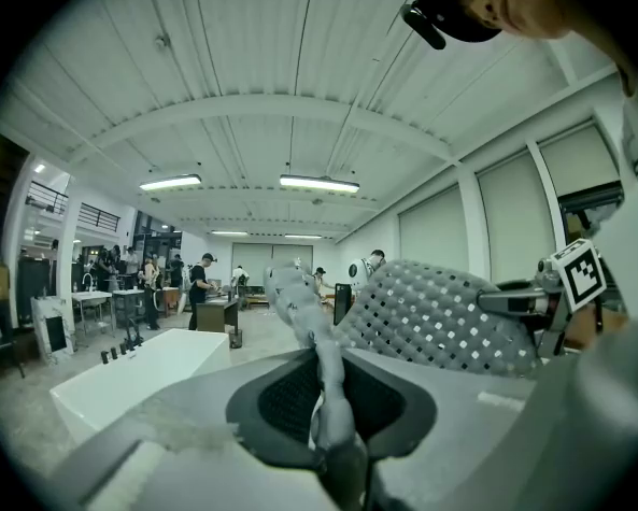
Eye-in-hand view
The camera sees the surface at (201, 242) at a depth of 4723 millimeters.
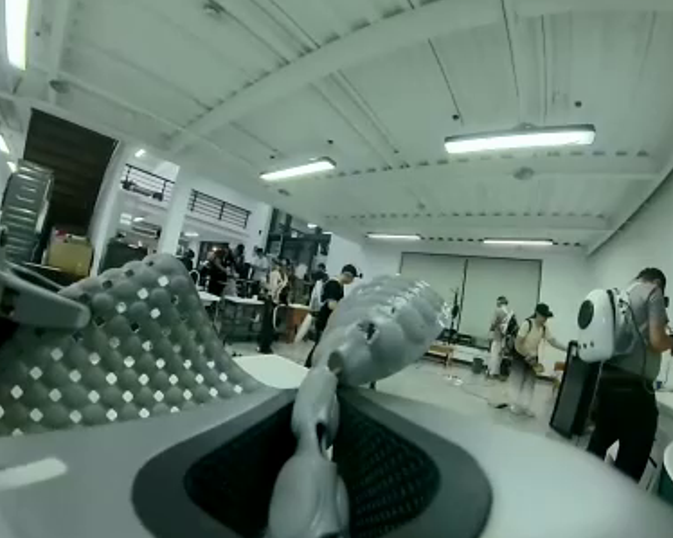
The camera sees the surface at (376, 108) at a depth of 2188 millimeters.
